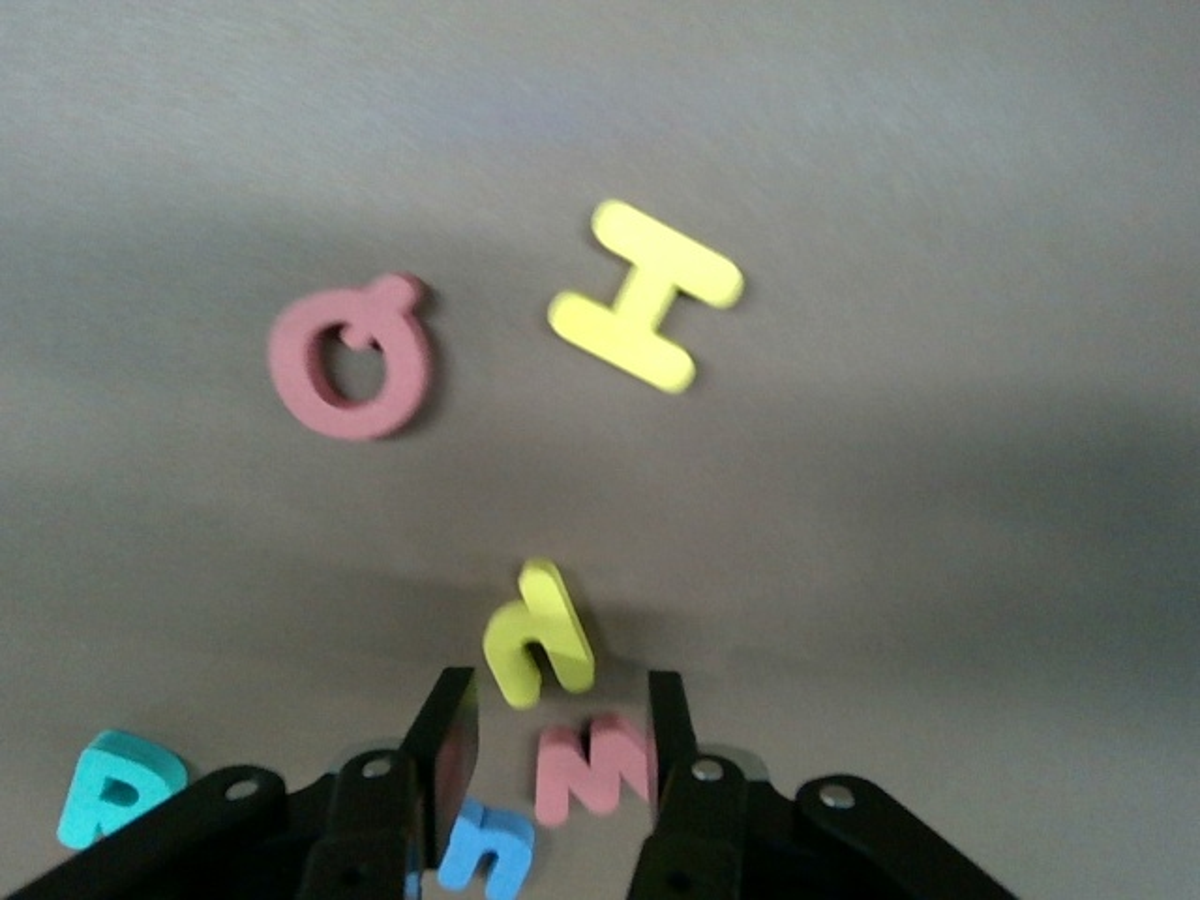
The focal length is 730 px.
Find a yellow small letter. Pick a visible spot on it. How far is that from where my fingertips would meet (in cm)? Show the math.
Where the fingertips would meet: at (560, 732), depth ≈ 16.4 cm
Yellow small letter: at (539, 638), depth ≈ 17.2 cm
Ahead = object depth − fingertip depth = 17.2 − 16.4 = 0.8 cm
Right of the fingertips ≈ -0.6 cm
Down from the fingertips ≈ -1.9 cm
Total distance = √(ahead² + right² + down²) = √(0.8² + (-0.6)² + (-1.9)²) = 2.1 cm
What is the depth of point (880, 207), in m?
0.150
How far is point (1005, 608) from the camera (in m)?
0.177
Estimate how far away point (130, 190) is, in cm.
14.9
